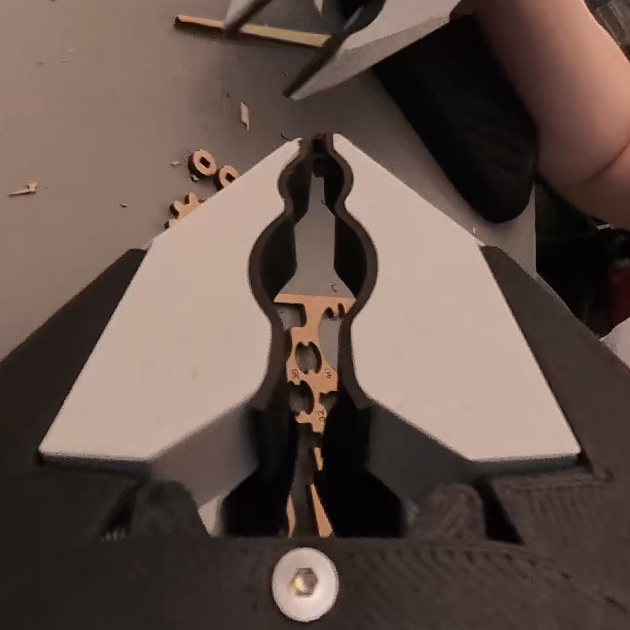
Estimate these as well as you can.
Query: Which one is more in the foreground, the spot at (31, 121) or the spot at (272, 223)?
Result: The spot at (272, 223).
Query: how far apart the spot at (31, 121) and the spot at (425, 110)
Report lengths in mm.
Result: 204 mm.
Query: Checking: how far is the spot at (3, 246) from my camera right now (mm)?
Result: 145 mm.
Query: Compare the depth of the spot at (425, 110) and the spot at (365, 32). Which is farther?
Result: The spot at (425, 110).
